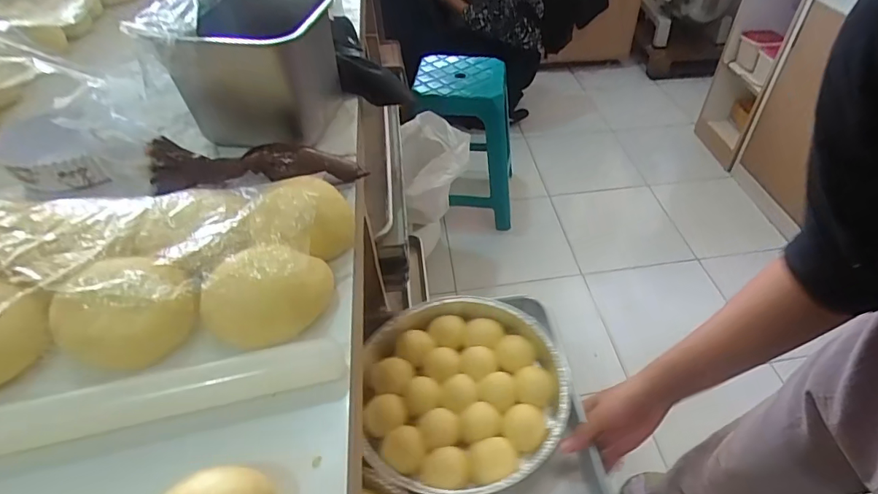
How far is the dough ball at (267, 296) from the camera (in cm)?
30.1
